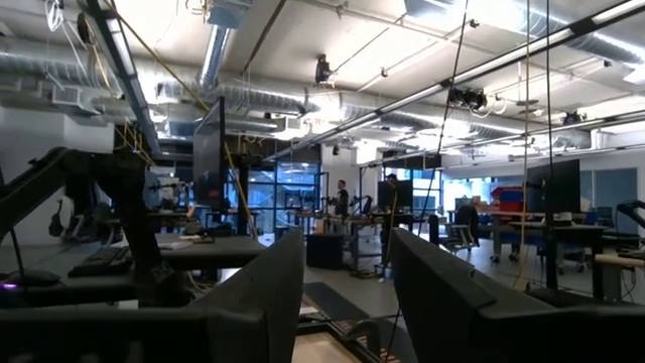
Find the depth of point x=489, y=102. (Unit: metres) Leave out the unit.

4.791

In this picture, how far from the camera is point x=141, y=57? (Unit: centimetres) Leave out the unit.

400.0

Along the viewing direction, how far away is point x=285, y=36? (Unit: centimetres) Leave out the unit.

368.4

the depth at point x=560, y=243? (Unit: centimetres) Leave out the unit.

263.9

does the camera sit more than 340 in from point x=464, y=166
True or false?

False.

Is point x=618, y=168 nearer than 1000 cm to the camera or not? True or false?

True.

